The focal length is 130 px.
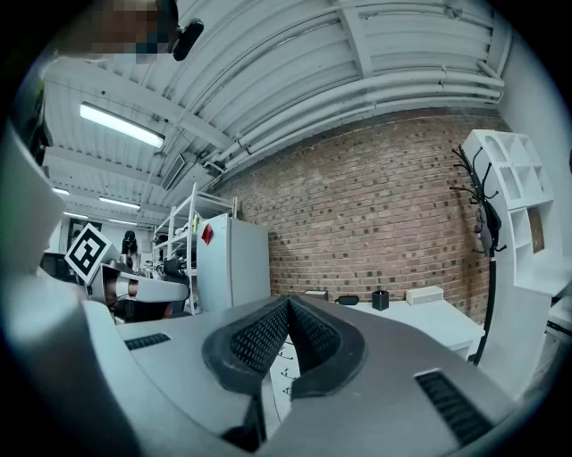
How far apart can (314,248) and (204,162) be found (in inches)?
81.59

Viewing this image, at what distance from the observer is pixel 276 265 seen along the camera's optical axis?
141.3 cm

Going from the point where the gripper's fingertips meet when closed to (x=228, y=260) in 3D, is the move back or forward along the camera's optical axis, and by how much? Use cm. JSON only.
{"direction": "forward", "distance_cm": 84.4}

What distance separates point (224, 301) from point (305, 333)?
106.9cm

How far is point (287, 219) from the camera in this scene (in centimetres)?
143.0

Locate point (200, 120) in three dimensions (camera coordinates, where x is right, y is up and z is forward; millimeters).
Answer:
(-1121, 1371, 1252)

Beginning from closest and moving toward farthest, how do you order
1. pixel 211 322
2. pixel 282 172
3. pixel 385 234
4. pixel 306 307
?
pixel 211 322, pixel 306 307, pixel 385 234, pixel 282 172

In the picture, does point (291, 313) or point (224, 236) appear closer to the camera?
point (291, 313)

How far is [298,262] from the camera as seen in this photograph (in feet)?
4.261

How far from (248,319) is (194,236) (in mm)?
1577

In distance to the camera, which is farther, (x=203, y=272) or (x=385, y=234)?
(x=203, y=272)

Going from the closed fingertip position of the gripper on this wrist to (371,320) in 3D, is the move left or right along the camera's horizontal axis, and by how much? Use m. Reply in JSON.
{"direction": "right", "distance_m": 0.059}

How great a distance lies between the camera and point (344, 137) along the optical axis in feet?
4.029

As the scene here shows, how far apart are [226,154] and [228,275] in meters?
1.510

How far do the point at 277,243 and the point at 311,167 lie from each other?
2.968 ft

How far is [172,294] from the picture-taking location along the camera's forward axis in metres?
0.143

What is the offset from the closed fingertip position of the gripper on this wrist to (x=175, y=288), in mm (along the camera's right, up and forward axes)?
(-152, -31, 40)

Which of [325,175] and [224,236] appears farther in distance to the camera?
[325,175]

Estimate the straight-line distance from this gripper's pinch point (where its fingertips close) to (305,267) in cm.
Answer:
120.2

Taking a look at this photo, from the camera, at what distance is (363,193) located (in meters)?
1.083

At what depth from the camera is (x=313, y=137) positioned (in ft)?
4.671

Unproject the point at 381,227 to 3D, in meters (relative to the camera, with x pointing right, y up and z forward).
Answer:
(0.754, 0.014, 0.980)

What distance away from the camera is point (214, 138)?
1.453m

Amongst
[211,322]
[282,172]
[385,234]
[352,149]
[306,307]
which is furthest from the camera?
[282,172]

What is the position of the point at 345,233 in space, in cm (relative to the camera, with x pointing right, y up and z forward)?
(48.9, -4.0, 111.9)

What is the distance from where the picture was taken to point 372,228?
1.014 meters

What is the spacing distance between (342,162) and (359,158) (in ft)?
0.556
